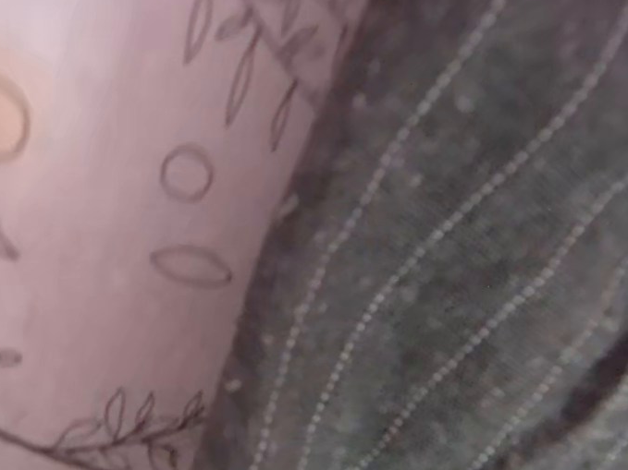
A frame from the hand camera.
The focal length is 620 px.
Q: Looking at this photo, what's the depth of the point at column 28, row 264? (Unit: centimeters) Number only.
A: 6
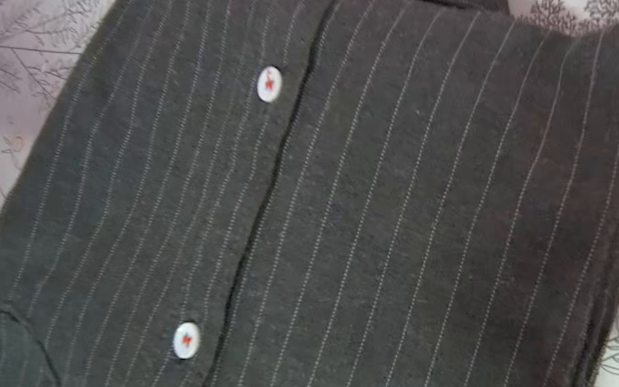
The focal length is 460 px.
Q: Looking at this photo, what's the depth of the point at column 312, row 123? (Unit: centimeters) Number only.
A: 16
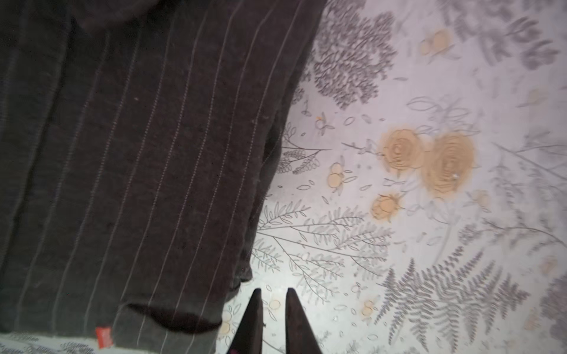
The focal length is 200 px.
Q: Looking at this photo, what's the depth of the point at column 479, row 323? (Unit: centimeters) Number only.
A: 18
